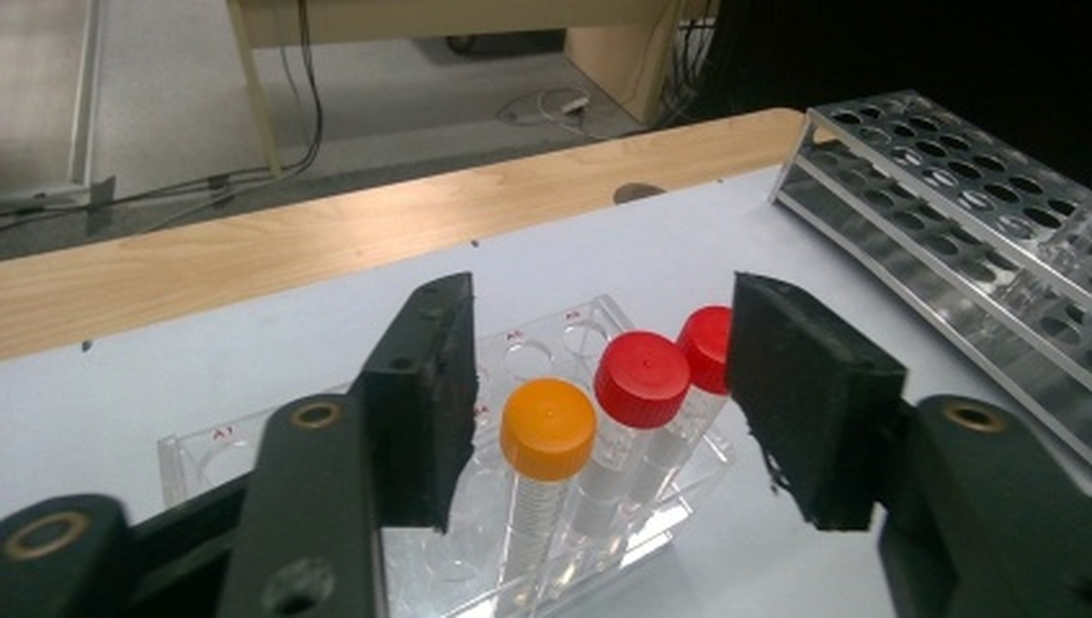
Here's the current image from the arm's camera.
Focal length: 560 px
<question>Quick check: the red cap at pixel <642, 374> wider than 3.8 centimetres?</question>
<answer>nope</answer>
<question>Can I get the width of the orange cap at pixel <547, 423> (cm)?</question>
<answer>Looks like 2.0 centimetres.</answer>
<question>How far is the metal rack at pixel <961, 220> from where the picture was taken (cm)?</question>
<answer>29.5 centimetres, roughly.</answer>
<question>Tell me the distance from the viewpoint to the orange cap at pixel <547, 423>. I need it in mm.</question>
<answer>The depth is 121 millimetres.</answer>
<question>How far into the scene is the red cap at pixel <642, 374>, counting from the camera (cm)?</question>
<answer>About 12.5 centimetres from the camera.</answer>
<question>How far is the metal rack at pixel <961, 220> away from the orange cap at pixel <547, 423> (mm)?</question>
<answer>Roughly 291 millimetres in a straight line.</answer>
